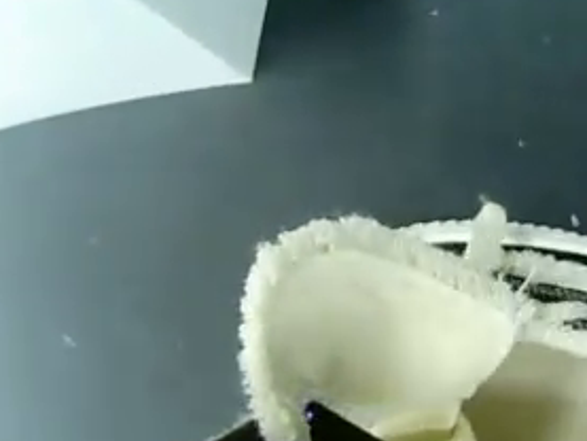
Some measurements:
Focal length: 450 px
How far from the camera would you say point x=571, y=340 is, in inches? About 5.6 inches
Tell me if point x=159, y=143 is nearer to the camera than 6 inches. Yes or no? No
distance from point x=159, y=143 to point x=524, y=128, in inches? About 8.3 inches
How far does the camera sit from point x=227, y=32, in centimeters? About 22.1 centimeters
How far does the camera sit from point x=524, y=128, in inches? About 7.1 inches
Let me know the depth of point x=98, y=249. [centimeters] About 28.8 centimeters
